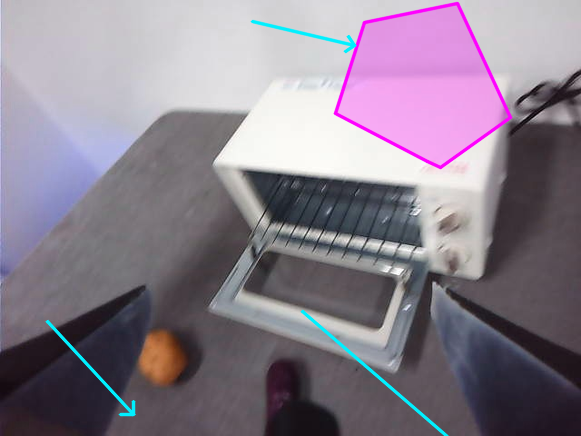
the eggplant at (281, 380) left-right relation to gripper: left
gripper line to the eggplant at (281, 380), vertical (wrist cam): 12.2 inches down
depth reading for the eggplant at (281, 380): 20.5 inches
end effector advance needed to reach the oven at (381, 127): 16.4 inches
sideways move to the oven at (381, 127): 4.3 inches to the right
